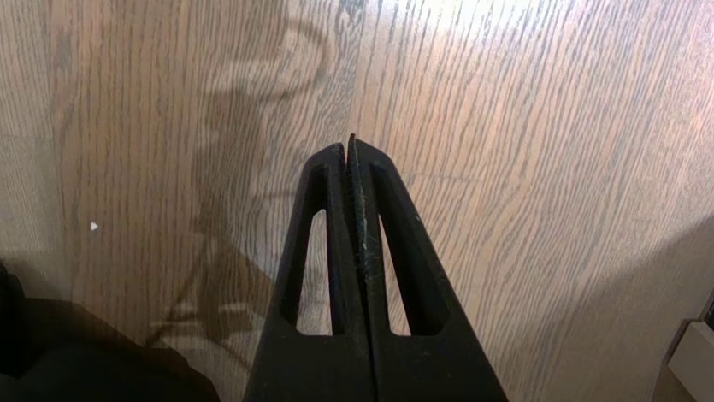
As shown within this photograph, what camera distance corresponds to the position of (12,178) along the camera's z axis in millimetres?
468

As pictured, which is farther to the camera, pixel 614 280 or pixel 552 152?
pixel 614 280

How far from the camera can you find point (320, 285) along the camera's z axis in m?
0.522

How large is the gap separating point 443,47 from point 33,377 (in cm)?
42.9

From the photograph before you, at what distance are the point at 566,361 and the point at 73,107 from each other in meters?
0.543

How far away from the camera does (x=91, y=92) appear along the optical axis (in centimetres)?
44.0

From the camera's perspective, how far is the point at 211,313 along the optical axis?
1.783 ft

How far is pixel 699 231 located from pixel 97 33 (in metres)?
0.564

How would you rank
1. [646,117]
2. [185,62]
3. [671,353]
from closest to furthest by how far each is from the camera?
[185,62]
[646,117]
[671,353]

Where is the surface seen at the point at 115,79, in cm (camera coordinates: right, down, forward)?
(-20.1, -10.1, 43.7)

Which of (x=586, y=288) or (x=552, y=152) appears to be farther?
(x=586, y=288)

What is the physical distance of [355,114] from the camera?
465 mm

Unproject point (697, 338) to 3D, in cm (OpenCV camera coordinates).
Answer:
(33.0, 13.4, 57.9)

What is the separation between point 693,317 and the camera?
1.953 ft

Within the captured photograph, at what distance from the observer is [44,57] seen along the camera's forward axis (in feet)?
1.394

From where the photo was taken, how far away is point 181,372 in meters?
0.574

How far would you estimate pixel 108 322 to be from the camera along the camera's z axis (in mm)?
541

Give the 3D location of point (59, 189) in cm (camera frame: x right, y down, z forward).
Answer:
(-27.2, -1.0, 47.6)

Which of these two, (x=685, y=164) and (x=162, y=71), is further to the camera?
(x=685, y=164)

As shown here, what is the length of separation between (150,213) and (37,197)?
4.10 inches

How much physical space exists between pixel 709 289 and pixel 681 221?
0.091 m

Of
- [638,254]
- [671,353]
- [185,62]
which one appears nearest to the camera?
[185,62]

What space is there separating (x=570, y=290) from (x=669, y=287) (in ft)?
0.323
